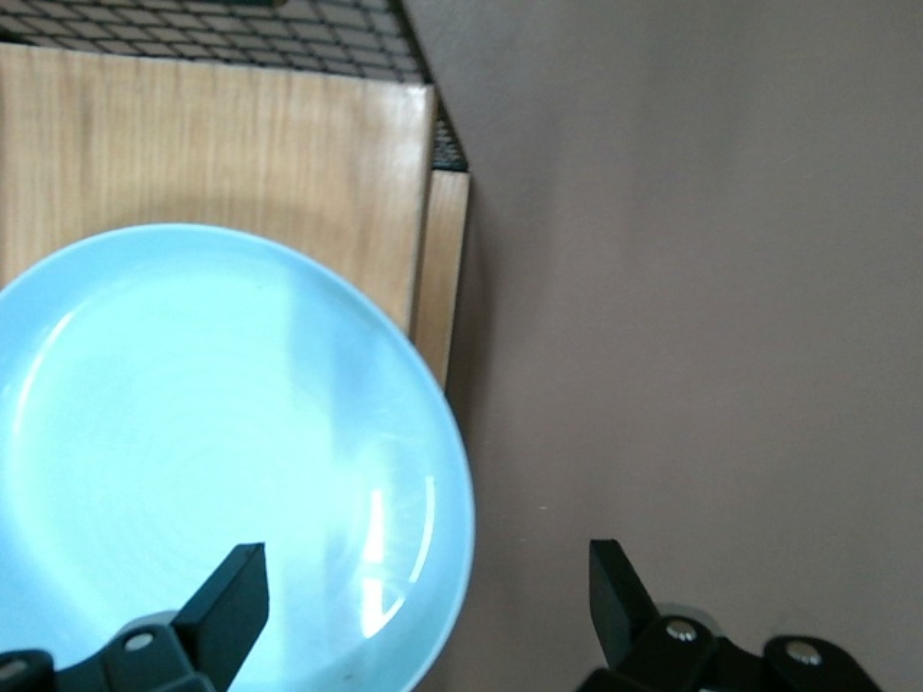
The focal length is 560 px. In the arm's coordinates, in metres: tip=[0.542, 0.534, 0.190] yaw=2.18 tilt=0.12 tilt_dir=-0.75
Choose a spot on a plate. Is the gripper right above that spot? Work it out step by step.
Plate: pixel (218, 449)
Going straight down, the gripper lands at: (435, 528)
Gap right in the image ≈ -0.072 m
Gap up in the image ≈ 0.025 m
Image right, in the arm's axes = (cos(yaw), sin(yaw)) = (cos(2.18), sin(2.18)) = (-0.572, 0.820)
Image up, in the arm's axes = (-sin(yaw), cos(yaw)) = (-0.820, -0.572)
Move = gap right × image right + gap up × image up = -0.072 × (-0.572, 0.820) + 0.025 × (-0.820, -0.572) = (0.021, -0.073) m
New position = tip + move = (0.542, 0.534) + (0.021, -0.073) = (0.563, 0.461) m
Distance to move = √(0.021² + (-0.073)²) = 0.076 m
Lined up (within 0.02 m)? 0.076 ≥ 0.02, so no
